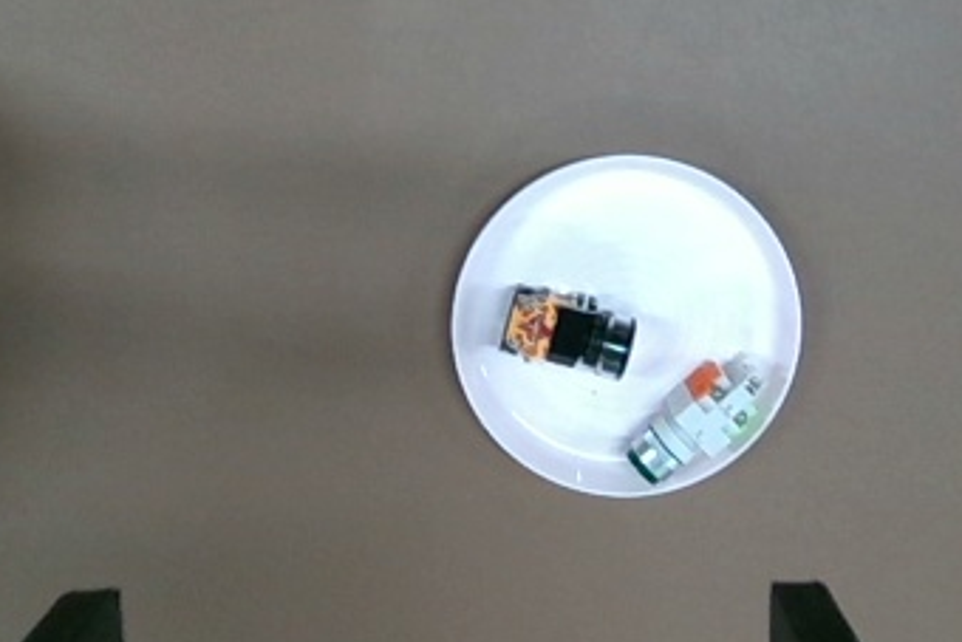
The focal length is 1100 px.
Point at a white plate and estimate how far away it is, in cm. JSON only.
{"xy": [646, 233], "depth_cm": 58.5}
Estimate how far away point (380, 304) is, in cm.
59.6
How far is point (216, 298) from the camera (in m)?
0.596
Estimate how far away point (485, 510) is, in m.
0.609
